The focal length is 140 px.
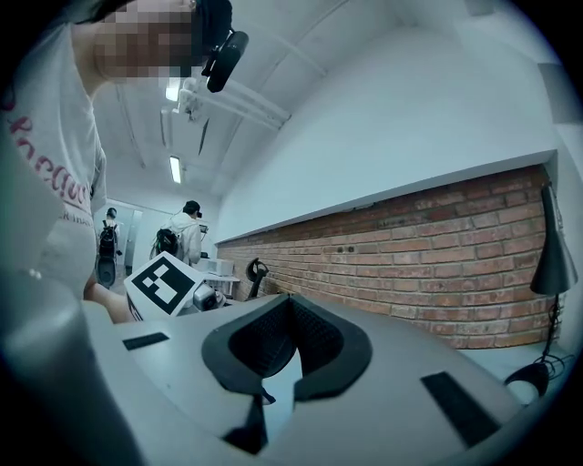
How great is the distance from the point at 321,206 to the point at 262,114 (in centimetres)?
175.5

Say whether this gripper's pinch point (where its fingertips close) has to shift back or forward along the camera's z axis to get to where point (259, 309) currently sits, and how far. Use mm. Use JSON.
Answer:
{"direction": "back", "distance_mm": 26}

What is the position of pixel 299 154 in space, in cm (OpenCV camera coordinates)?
(7.5, -70.0, 119.2)

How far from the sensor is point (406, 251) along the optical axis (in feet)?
1.70

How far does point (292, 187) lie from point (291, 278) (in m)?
0.77

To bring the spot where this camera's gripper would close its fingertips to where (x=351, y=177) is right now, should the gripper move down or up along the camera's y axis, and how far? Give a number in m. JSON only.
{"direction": "up", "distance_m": 0.340}

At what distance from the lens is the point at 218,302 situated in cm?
14.9

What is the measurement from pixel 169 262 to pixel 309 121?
1581mm

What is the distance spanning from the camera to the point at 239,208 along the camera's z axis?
7.738 ft

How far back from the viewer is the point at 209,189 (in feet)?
13.29

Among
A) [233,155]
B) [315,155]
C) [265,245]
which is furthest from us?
[233,155]

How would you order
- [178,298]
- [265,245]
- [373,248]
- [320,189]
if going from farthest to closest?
1. [265,245]
2. [320,189]
3. [373,248]
4. [178,298]

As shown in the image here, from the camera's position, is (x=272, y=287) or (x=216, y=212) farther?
(x=216, y=212)

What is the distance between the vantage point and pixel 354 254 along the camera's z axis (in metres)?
0.73

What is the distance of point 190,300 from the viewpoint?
0.384 ft

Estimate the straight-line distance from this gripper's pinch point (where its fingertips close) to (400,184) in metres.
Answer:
0.64

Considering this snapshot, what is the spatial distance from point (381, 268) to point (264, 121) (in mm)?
2222

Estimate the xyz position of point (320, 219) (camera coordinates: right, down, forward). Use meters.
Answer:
(0.215, -0.070, 1.006)

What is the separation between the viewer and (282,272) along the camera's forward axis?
1236mm

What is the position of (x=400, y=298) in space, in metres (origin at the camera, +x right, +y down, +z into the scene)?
(0.493, 0.312, 0.488)

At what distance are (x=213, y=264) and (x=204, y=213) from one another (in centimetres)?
216.2

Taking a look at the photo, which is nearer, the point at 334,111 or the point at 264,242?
the point at 334,111

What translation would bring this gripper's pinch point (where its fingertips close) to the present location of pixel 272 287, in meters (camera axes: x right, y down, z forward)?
(-0.178, 0.530, 1.208)

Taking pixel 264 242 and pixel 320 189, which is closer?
pixel 320 189

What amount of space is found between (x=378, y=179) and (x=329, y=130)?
0.65 m

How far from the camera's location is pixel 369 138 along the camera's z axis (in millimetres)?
624

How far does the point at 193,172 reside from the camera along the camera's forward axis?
3217mm
